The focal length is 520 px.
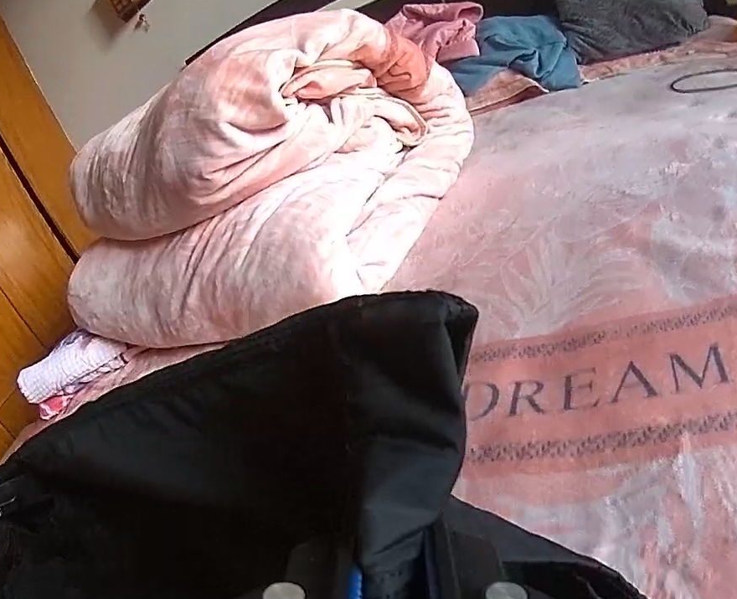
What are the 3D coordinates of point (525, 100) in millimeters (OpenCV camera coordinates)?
(368, -491, 1144)

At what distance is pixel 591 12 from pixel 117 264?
4.162ft

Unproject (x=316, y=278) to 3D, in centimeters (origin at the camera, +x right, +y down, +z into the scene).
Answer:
(-5.8, -2.4, 57.7)

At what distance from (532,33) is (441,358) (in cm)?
134.2

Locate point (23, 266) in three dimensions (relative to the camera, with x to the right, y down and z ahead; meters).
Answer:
(-1.502, -0.197, 1.889)

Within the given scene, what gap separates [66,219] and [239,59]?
201.9cm

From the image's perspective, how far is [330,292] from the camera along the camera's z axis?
581 mm

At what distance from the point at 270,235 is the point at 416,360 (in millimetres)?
503

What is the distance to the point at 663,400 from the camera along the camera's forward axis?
289 mm

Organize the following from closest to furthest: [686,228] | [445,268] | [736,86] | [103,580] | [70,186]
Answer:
[103,580], [686,228], [445,268], [736,86], [70,186]

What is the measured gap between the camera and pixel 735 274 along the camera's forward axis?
13.68 inches

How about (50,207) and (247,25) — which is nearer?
(247,25)

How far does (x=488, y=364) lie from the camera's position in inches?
15.98

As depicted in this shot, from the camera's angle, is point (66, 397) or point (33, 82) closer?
point (66, 397)

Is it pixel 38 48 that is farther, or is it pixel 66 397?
pixel 38 48

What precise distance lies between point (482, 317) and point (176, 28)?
1946mm

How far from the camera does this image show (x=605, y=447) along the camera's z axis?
0.282m

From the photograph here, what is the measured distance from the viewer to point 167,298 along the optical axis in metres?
0.688

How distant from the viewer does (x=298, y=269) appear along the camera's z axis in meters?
0.577

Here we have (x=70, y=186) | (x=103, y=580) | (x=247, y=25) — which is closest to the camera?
(x=103, y=580)

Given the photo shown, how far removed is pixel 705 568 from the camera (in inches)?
7.41

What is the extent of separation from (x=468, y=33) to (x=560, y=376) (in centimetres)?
114.4

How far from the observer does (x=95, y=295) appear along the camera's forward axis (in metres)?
0.799
